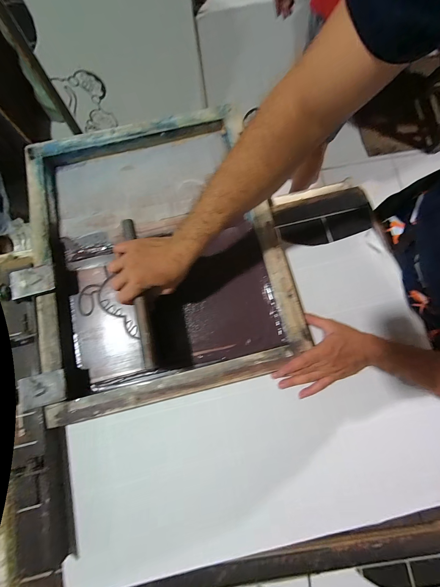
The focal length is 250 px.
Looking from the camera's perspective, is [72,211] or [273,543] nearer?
[273,543]

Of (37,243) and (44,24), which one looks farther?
(44,24)

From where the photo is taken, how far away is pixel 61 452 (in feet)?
1.50

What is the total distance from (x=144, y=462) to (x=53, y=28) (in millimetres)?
1258

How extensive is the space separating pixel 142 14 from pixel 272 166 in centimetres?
103.1

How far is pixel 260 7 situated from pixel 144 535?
1443 mm

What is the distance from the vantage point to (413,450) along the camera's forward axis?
1.476ft

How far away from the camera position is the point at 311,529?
0.42m

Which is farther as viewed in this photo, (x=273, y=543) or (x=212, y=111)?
(x=212, y=111)

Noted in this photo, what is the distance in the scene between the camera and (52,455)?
44.7cm

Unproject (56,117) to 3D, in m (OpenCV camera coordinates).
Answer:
(-0.929, -0.994, 1.445)

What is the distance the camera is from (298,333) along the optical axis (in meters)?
0.46

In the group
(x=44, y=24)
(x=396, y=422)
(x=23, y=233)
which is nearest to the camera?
(x=396, y=422)

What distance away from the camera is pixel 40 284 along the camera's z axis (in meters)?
0.46

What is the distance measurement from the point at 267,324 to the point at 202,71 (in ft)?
3.97

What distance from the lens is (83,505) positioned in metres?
0.44

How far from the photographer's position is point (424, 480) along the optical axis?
1.432 ft

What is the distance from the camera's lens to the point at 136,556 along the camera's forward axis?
0.41 m

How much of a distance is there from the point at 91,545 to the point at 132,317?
0.38 meters

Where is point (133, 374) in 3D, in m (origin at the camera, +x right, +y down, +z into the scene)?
(-0.161, 0.151, 0.476)

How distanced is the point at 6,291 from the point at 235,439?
1.664ft

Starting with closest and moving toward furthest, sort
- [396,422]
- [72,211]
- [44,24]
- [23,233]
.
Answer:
1. [396,422]
2. [72,211]
3. [44,24]
4. [23,233]

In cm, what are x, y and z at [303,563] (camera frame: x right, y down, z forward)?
(17.7, 57.3, 54.1)
